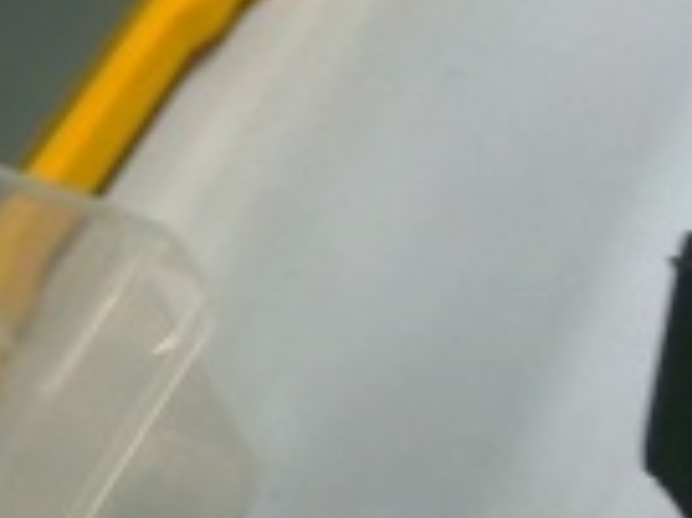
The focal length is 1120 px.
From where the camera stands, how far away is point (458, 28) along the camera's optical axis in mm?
301

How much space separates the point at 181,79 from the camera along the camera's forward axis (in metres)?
0.314

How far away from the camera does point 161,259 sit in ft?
0.485

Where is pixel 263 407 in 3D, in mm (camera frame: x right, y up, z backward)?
(-19, -33, -249)

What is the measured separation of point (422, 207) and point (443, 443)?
0.202 feet

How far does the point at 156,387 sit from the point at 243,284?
11.7cm

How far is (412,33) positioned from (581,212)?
0.245ft

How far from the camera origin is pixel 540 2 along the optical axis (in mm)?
299

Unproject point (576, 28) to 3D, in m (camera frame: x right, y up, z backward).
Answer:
(0.056, 0.058, -0.292)

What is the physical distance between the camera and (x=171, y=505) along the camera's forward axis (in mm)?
216

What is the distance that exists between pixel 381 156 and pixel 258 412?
7.4cm

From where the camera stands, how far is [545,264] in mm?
253

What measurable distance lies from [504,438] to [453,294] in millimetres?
36

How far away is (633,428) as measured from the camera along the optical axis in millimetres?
228

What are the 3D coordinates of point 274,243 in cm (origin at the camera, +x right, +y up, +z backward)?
(-1.8, 0.4, -27.3)

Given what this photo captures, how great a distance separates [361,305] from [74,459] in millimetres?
123

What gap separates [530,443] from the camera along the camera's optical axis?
9.06 inches

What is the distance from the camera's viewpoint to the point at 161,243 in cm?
14.8
